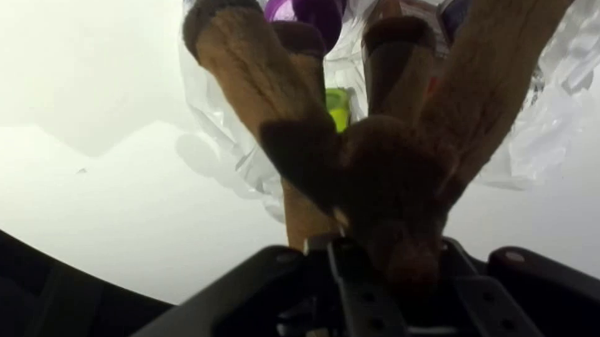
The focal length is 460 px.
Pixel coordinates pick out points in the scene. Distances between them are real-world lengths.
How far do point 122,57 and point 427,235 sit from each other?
0.993 feet

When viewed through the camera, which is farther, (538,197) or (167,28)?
(538,197)

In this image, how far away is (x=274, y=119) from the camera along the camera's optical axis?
130mm

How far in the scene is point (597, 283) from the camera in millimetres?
114

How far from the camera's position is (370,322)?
0.091 m

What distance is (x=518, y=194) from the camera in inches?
18.48

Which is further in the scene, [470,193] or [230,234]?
[230,234]

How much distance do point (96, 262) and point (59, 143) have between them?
0.751 ft

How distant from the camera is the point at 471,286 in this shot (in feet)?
0.337

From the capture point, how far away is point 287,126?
129 mm

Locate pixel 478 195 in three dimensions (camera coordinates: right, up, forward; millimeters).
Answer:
(181, -27, 471)

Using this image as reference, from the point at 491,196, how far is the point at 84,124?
15.72 inches

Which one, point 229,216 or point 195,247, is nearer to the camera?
point 229,216

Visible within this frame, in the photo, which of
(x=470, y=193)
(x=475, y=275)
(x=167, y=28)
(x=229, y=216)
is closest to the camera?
(x=475, y=275)

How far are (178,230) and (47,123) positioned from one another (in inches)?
7.52

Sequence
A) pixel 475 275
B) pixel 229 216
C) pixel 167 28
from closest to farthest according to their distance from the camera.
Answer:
pixel 475 275 → pixel 167 28 → pixel 229 216

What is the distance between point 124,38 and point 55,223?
0.294m

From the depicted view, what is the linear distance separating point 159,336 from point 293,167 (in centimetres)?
5.9

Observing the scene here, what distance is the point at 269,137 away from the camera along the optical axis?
0.431ft

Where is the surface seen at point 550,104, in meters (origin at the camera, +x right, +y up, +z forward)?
(0.167, 0.043, 0.310)

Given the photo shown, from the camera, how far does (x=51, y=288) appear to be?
1340 millimetres

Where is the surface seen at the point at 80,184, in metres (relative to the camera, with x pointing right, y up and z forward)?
(-0.229, -0.017, 0.469)

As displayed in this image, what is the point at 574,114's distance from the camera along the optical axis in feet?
1.040
